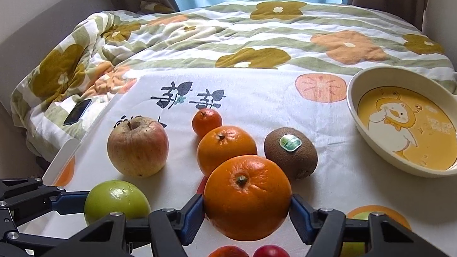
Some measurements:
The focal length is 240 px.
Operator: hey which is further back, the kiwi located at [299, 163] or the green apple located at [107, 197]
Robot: the kiwi
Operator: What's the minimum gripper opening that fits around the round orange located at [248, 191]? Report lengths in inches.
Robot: 1.9 in
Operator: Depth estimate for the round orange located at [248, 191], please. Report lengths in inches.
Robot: 4.8 in
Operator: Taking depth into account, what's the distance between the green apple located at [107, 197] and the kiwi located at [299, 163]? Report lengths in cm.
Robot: 16.8 cm
